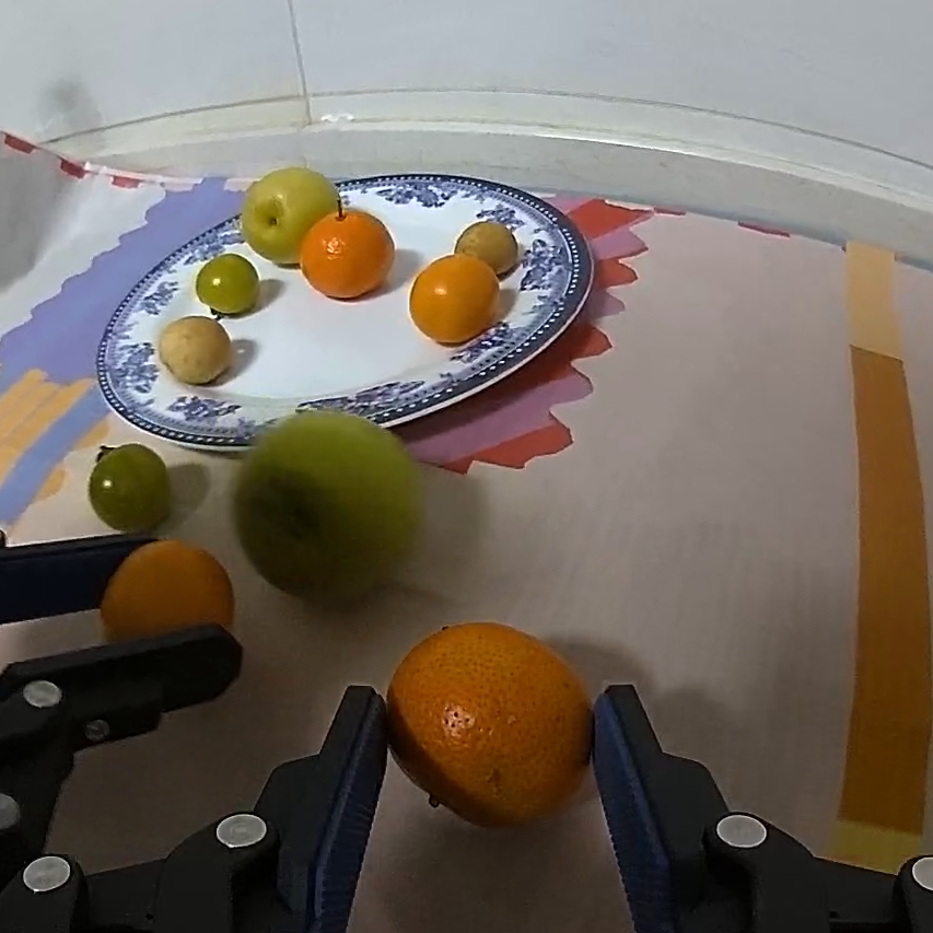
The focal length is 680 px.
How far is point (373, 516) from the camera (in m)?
0.14
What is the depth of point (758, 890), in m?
0.07
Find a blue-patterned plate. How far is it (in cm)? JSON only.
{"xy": [305, 349], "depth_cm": 25.9}
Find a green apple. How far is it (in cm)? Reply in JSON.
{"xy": [281, 200], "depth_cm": 27.6}
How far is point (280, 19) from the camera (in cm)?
29.9
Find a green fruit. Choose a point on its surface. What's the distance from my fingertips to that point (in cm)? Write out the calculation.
Where the fingertips would meet: at (494, 707), depth ≈ 12.9 cm
Green fruit: at (329, 492), depth ≈ 13.8 cm
Ahead = object depth - fingertip depth = 13.8 - 12.9 = 0.9 cm
Right of the fingertips ≈ -3.4 cm
Down from the fingertips ≈ -4.3 cm
Straight-line distance = √(ahead² + right² + down²) = √(0.9² + (-3.4)² + (-4.3)²) = 5.6 cm
